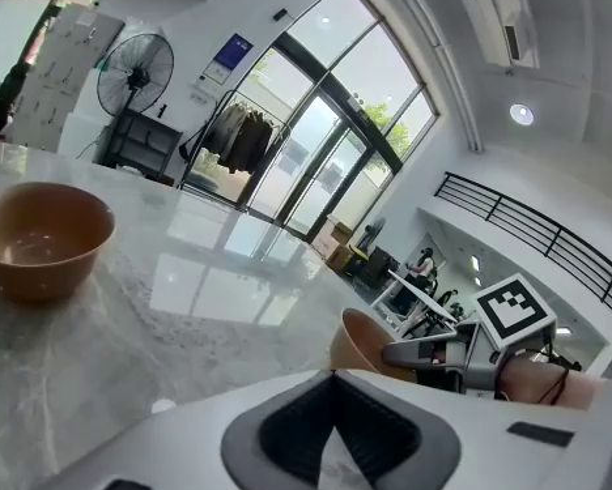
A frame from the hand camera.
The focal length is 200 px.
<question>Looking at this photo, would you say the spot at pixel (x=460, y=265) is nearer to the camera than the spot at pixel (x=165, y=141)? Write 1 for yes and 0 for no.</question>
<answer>0</answer>
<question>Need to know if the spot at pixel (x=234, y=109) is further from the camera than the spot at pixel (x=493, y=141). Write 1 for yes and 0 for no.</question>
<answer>0</answer>
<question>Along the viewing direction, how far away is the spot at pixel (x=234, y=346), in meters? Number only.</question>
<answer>0.20</answer>
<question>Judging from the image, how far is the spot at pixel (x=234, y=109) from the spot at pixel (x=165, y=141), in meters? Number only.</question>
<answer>0.95</answer>
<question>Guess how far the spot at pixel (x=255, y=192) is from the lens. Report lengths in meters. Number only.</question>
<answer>3.38</answer>
